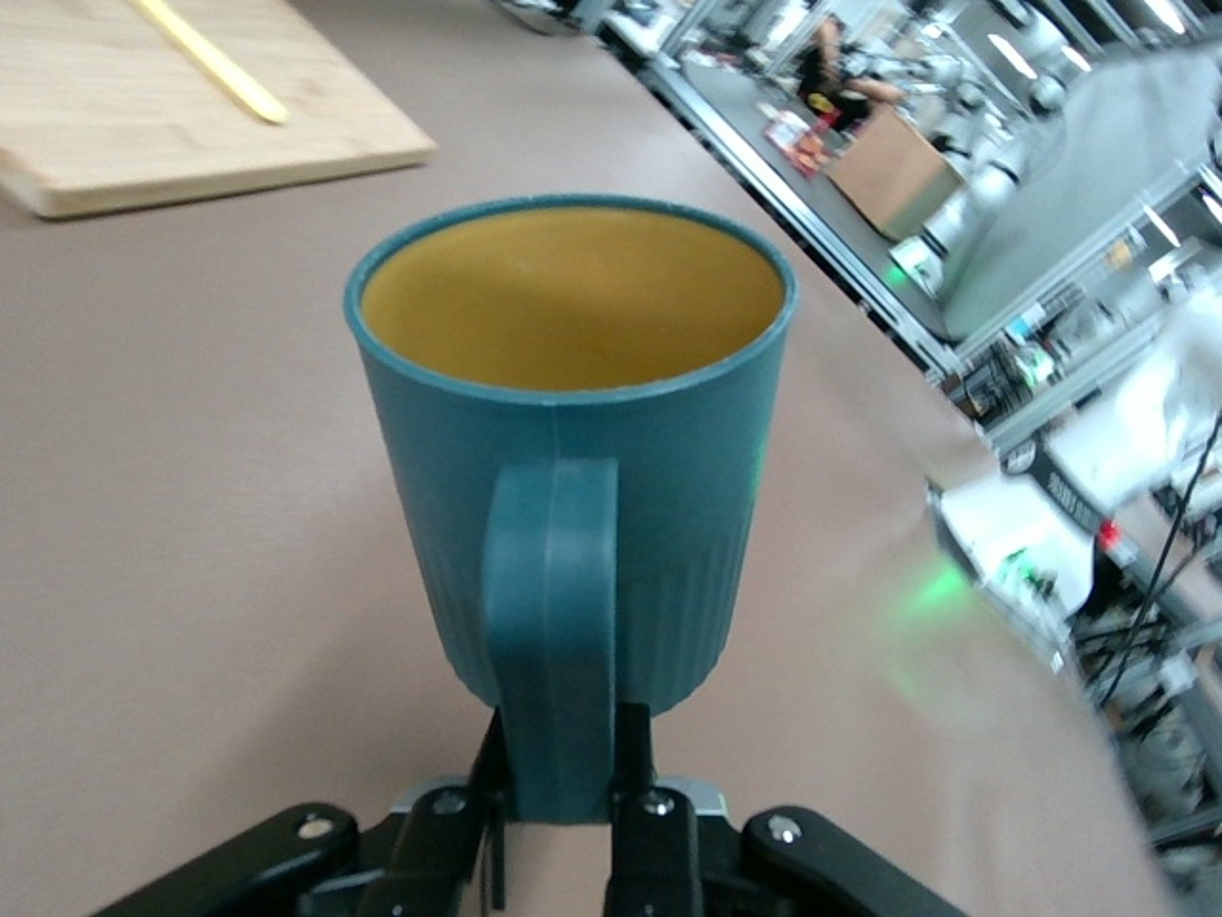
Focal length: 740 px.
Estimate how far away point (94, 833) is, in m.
0.19
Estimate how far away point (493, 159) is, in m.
0.70
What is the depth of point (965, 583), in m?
0.84
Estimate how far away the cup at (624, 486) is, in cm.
15.7
